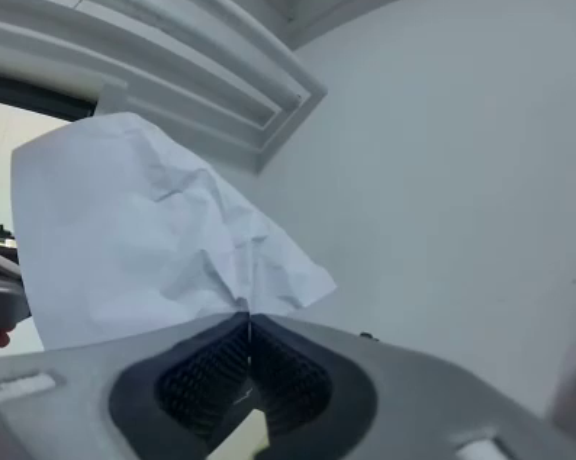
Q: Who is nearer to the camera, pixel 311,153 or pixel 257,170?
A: pixel 311,153
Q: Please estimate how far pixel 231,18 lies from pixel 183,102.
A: about 57.1 centimetres
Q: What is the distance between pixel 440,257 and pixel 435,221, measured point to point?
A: about 13.9 centimetres
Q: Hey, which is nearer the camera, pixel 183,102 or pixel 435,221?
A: pixel 435,221
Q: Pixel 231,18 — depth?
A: about 66.1 centimetres
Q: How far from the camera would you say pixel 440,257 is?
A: about 79.6 centimetres
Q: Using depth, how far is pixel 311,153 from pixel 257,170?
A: about 43.1 centimetres
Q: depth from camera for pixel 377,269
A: about 94.5 centimetres
